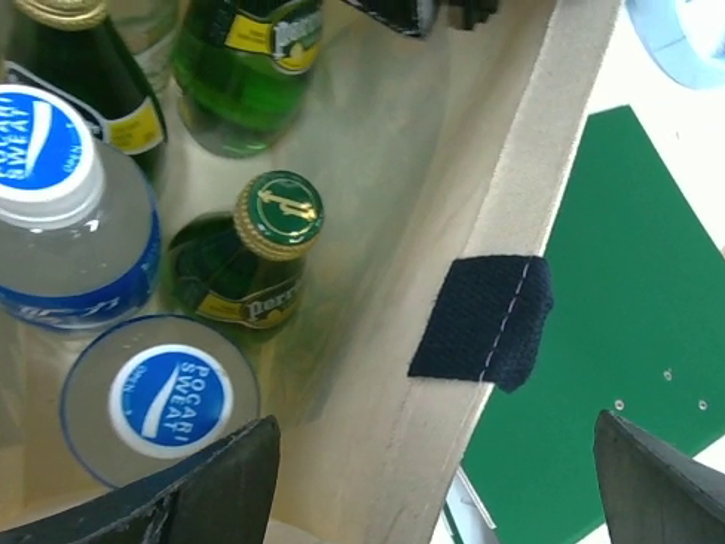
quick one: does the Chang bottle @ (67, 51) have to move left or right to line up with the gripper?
right
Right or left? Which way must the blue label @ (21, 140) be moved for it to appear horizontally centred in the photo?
right
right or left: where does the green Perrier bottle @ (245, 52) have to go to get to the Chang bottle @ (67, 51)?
left
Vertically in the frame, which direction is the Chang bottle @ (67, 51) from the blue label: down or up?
up
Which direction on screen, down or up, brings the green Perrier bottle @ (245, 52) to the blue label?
down
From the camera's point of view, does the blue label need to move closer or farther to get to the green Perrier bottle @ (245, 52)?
farther
